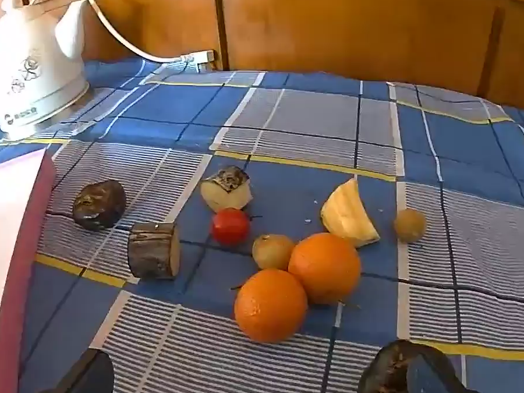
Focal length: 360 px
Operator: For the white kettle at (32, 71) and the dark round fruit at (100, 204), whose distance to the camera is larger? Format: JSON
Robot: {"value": "white kettle"}
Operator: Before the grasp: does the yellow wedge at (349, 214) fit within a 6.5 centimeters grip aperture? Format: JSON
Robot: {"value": true}
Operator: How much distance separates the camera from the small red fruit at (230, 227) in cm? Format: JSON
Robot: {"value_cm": 23.2}
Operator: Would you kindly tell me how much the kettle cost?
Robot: I'm sorry, but the kettle's price can't be told from this photo.
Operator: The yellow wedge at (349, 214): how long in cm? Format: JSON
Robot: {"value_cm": 4.3}
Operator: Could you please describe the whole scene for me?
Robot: Several fruits and other pieces, including two oranges, a small red fruit and a pale yellow wedge, are spread out on a blue checked cloth. A white kettle stands at the upper left, with part of a pink-edged object below it. Brown wooden panelling runs along the back.
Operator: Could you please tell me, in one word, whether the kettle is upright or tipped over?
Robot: Upright
